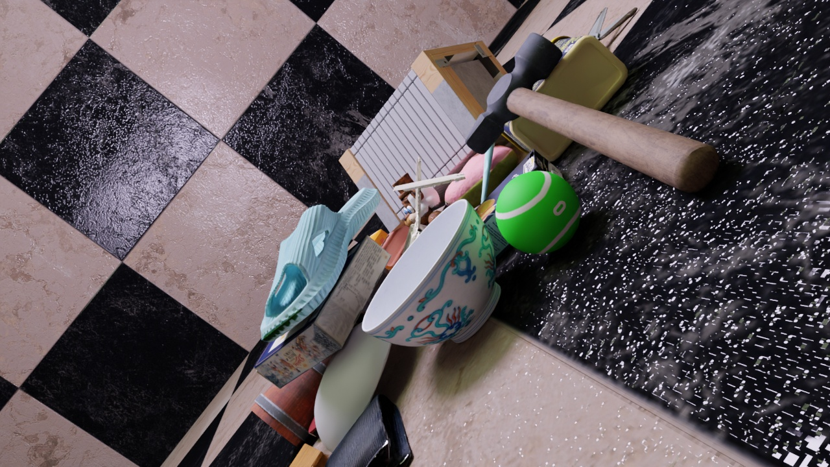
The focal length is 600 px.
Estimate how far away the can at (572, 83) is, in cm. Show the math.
Opposite edges: (603, 45), (518, 143)
Actual size across the view ~ 14.6 cm
Apparent size = sqrt((603 - 518)**2 + (143 - 45)**2) = 130 px
Depth = focal length * actual size / apparent size = 600 * 14.6 / 130 = 67.4 cm
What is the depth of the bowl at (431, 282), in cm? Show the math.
Opposite edges: (471, 206), (369, 335)
Actual size across the view ~ 14.5 cm
Apparent size = sqrt((471 - 369)**2 + (335 - 206)**2) = 164 px
Depth = focal length * actual size / apparent size = 600 * 14.5 / 164 = 53.0 cm
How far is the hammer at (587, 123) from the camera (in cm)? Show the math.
Opposite edges: (517, 51), (712, 179)
Actual size across the view ~ 19.0 cm
Apparent size = sqrt((712 - 517)**2 + (179 - 51)**2) = 233 px
Depth = focal length * actual size / apparent size = 600 * 19.0 / 233 = 48.9 cm
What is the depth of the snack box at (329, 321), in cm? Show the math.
Opposite edges: (386, 251), (272, 383)
Actual size across the view ~ 19.8 cm
Apparent size = sqrt((386 - 272)**2 + (383 - 251)**2) = 174 px
Depth = focal length * actual size / apparent size = 600 * 19.8 / 174 = 68.3 cm
